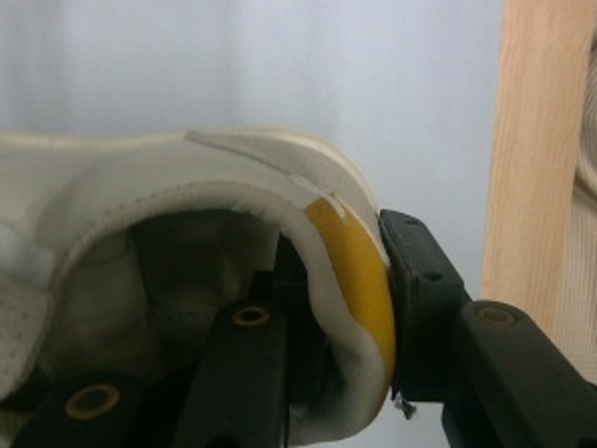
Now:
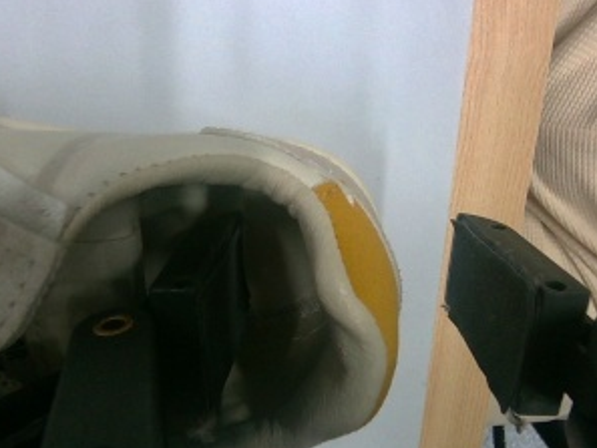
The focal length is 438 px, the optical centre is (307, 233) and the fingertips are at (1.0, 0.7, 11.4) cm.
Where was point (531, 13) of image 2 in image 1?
out of view
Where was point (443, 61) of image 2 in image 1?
[477, 39]
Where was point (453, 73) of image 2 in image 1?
[489, 51]
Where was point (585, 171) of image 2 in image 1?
out of view
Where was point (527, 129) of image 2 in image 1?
[570, 108]
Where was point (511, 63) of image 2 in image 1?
[551, 42]
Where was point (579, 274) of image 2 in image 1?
out of view
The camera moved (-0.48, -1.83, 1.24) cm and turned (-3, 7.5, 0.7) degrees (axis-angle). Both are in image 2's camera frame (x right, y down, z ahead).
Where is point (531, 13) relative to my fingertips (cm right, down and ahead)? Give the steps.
Match in image 1: out of view, so can't triangulate
Depth ≈ 14.7 cm
Right of the camera = (x − centre x) × depth ÷ focal length = (531 − 307) × 14.7 ÷ 438 = 7.5 cm
Down from the camera = (y − centre y) × depth ÷ focal length = (13 − 233) × 14.7 ÷ 438 = -7.4 cm
From the fingertips = (right, down, depth) − fingertips = (7.5, -7.4, 14.7) − (1.0, 0.7, 11.4) = (6.5, -8.1, 3.3) cm
Is that point where the fingertips would close? no
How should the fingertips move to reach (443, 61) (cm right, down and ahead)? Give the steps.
Match in image 1: (477, 39)
Lens distortion: small
With the camera's turn undone = (477, 39) rotated by (3, -7.5, -0.7) degrees = (415, 18)
Disparity in y = 18 − 61 = -43 px
Pixels from centre = 18 − 233 = -215 px
Depth = (focal length × move down − pixels from centre × move ahead) ÷ disparity = (438 × (-1.83) − (-215) × 1.24) ÷ (-43) = (-801.54 − (-266.6)) ÷ (-43) = -534.94 ÷ (-43) = 12.4 cm
Right of the camera = (x − centre x) × depth ÷ focal length = (443 − 307) × 12.4 ÷ 438 = 3.9 cm
Down from the camera = (y − centre y) × depth ÷ focal length = (61 − 233) × 12.4 ÷ 438 = -4.9 cm
From the fingertips = (right, down, depth) − fingertips = (3.9, -4.9, 12.4) − (1.0, 0.7, 11.4) = (2.9, -5.6, 1.0) cm
Is that point where the fingertips would close? no
